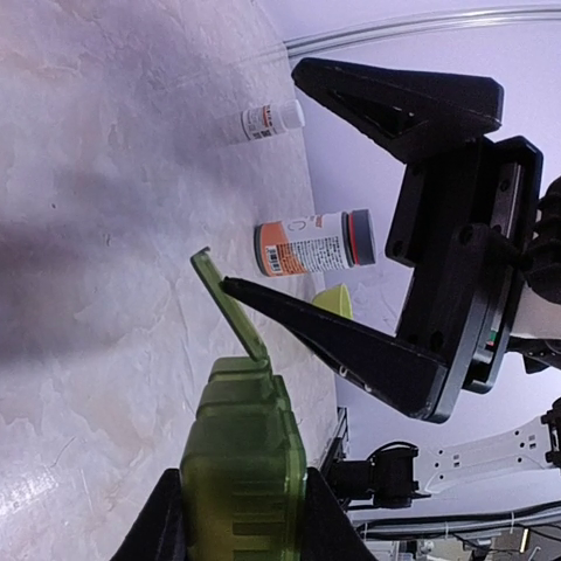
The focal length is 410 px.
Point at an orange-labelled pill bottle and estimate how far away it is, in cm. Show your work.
Location: (317, 243)
Edge pixels: (255, 252), (373, 236)
Size in pixels = √((373 - 255)² + (252 - 236)²) = 119 px
Physical size ≈ 10.9 cm
Depth = focal length · physical size / size in pixels = 410 · 10.9 / 119 = 37.6 cm
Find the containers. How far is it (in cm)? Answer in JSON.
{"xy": [243, 468], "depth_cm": 7.1}
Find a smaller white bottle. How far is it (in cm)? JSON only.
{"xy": [268, 118], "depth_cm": 39.0}
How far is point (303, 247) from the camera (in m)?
0.366
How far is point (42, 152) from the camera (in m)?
0.156
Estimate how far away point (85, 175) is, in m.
0.182
